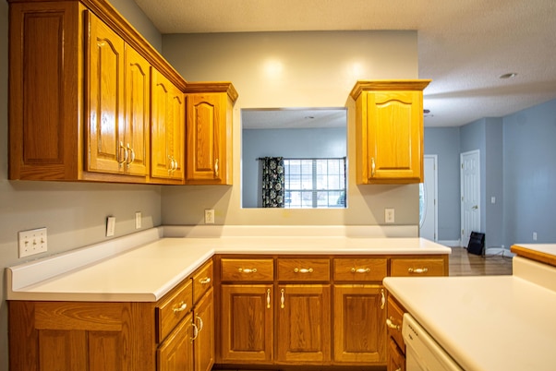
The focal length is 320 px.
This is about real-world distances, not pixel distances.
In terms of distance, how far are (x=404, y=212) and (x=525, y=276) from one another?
135cm

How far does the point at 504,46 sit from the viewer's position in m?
2.93

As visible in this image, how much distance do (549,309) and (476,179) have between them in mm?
5842

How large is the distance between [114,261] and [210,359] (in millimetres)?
846

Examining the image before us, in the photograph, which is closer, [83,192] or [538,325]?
[538,325]

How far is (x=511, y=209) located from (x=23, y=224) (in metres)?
6.68

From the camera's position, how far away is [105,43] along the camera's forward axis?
1.40 meters

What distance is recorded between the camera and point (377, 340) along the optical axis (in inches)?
80.7

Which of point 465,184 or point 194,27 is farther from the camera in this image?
point 465,184

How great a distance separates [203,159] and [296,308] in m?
1.25

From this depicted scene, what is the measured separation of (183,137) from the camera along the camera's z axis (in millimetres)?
2329

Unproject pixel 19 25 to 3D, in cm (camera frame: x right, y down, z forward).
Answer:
(-102, -63, 126)

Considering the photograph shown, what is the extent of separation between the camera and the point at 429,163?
6.60m

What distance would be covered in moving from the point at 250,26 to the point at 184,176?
135 cm

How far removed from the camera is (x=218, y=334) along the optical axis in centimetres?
208

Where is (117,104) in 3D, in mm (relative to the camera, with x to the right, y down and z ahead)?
(-744, -375, 1474)

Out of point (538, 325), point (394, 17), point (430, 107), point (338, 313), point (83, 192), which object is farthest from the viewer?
point (430, 107)

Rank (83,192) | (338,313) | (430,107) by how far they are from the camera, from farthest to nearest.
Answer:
(430,107)
(338,313)
(83,192)

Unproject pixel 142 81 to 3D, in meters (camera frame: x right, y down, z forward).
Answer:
(-0.74, -0.56, 1.73)

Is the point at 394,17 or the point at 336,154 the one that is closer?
the point at 394,17

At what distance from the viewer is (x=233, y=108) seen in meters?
2.68

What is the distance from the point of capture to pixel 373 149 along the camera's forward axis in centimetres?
232

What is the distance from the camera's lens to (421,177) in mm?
2324
